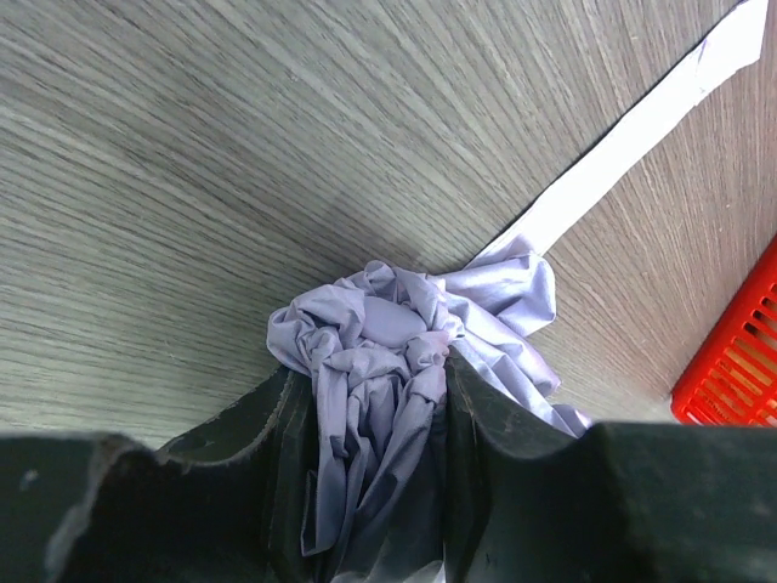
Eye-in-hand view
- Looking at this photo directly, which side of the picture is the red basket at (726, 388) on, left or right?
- Right.
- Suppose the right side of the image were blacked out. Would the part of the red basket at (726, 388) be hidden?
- Yes.
